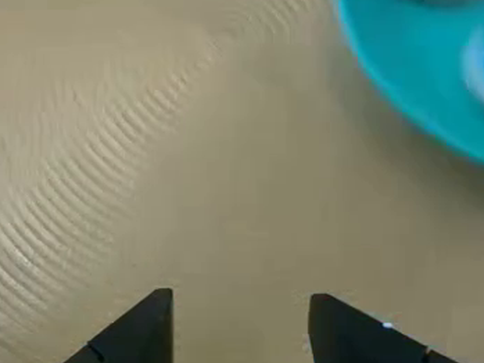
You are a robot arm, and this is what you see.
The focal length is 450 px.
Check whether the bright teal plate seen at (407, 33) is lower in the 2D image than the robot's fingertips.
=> No.
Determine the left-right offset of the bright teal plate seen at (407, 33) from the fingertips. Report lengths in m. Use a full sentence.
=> The arm's lateral step to align the jaws with the bright teal plate seen at (407, 33) is 0.083 m to the right.
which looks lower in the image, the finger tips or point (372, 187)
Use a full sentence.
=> In the image, the finger tips appear lower than point (372, 187).
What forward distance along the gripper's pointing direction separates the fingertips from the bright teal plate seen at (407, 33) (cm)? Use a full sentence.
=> The approach-axis offset between the TCP and the bright teal plate seen at (407, 33) is 13.1 cm.
